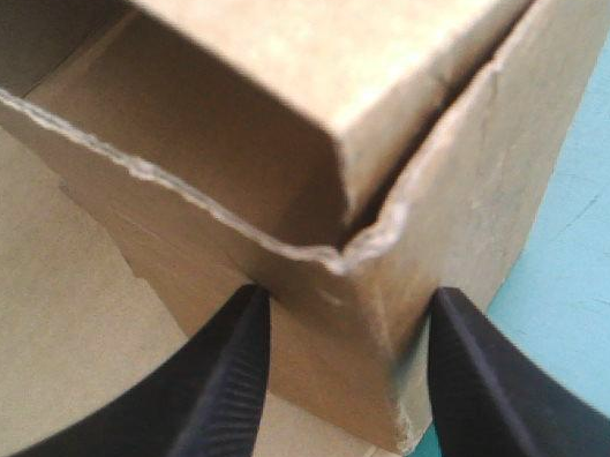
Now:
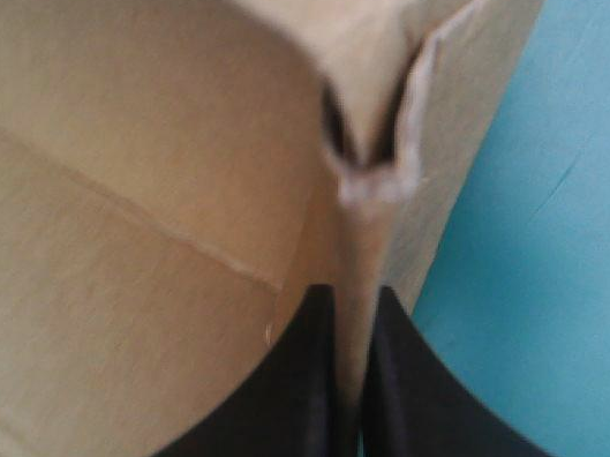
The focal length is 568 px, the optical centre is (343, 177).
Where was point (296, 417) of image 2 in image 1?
on the gripper
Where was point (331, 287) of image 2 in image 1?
on the gripper
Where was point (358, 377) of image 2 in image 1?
on the gripper
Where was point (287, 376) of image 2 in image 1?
on the gripper
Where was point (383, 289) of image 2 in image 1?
on the gripper
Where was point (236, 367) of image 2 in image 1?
hidden
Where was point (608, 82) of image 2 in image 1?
out of view
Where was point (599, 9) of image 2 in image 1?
out of view
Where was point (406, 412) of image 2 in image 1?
on the gripper
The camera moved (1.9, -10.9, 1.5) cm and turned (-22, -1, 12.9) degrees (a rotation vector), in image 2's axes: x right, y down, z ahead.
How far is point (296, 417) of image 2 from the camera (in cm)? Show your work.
In image 1: it moves with the camera, so can't triangulate
Estimated depth ≈ 7.2 cm
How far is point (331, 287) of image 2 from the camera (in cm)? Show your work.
In image 1: it moves with the camera, so can't triangulate
Estimated depth ≈ 11.6 cm
